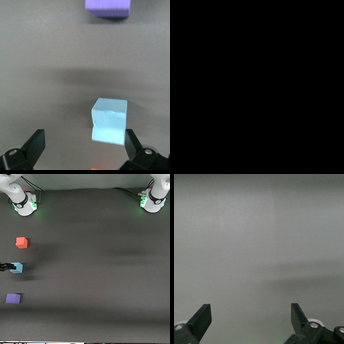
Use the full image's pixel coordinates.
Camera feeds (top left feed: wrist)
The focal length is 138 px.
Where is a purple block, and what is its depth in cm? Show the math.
Position in the image: (107, 8)
Edges: (85, 9), (130, 9)
Span in the image = 130 - 85 = 45 px
Real span ≈ 6.2 cm
Distance from the camera = focal length · real span / span in the image = 138 · 6.2 / 45 = 19.0 cm
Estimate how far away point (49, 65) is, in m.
0.301
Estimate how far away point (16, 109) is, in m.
0.362
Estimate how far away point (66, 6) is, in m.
0.258
